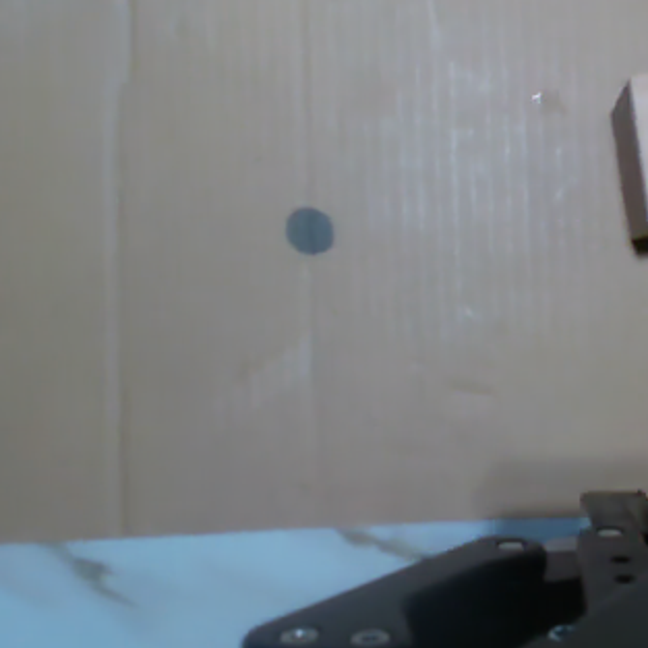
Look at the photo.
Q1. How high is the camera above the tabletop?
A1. around 422 mm

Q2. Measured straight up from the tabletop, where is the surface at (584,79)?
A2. around 0 mm

